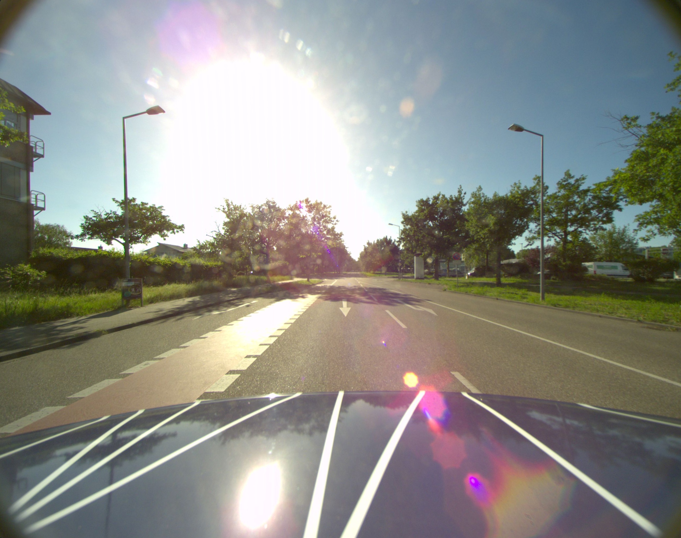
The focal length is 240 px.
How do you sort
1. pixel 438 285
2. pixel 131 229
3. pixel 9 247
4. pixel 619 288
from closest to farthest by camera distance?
1. pixel 131 229
2. pixel 9 247
3. pixel 619 288
4. pixel 438 285

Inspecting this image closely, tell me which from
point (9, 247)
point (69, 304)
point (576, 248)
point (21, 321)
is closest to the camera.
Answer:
point (21, 321)

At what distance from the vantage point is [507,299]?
13484mm

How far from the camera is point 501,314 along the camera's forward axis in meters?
9.59

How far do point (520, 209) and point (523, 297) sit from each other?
21.9ft

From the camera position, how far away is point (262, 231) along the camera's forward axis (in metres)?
39.6

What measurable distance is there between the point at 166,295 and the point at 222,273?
51.6ft

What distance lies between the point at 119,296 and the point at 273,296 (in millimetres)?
8059

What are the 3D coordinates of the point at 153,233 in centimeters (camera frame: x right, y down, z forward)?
(-1029, -210, 1304)

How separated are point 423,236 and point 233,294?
19.8m

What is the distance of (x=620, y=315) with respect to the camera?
27.5ft

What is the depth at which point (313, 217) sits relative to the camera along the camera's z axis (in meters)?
32.1

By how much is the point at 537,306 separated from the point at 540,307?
0.13 meters

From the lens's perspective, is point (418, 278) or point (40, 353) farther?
point (418, 278)

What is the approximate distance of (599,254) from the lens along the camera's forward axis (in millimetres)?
46944

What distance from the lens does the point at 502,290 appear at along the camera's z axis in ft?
53.5

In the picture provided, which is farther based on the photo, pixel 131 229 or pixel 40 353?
pixel 131 229

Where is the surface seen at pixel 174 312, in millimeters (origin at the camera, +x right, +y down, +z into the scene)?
(-7080, 1716, 10144)

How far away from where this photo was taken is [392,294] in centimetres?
1676

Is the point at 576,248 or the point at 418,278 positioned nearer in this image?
the point at 418,278

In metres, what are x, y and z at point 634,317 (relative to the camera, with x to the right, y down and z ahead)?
(10.03, 1.56, 8.18)

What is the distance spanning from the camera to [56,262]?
15036 mm

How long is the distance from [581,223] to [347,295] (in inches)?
804
